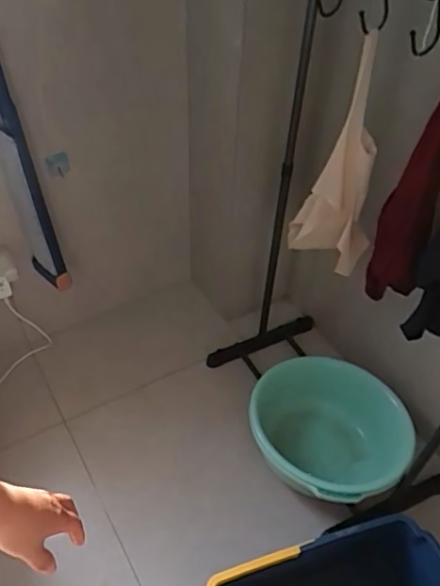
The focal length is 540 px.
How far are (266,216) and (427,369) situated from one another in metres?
0.648

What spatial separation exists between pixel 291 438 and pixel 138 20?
1.049 m

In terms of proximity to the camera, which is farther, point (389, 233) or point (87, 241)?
point (87, 241)

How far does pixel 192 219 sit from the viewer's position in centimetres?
172.6

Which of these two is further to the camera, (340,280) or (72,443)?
(340,280)

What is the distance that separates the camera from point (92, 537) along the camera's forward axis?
1262mm

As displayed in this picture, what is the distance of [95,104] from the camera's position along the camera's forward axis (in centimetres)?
125.1

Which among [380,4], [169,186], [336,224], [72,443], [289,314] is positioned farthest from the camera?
[289,314]

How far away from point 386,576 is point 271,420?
1.500ft

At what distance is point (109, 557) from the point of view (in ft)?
4.059

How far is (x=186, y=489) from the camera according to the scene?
4.543 ft

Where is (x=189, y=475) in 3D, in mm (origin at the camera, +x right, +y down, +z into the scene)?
(-83, 489, 1413)

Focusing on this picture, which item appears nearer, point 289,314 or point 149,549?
point 149,549

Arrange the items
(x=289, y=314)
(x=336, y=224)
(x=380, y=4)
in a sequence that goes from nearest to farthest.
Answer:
(x=380, y=4) → (x=336, y=224) → (x=289, y=314)

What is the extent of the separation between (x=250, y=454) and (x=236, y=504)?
0.479ft

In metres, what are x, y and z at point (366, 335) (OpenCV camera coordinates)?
(0.439, 0.137, 1.725)

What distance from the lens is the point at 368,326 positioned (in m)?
1.711

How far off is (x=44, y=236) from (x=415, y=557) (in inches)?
43.74

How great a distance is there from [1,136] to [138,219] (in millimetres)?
575

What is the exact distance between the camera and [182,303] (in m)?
1.769

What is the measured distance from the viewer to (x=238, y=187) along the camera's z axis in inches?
64.79

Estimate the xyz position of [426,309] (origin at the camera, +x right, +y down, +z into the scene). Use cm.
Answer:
(35.5, 3.2, 100.0)

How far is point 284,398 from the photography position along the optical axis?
1443 mm
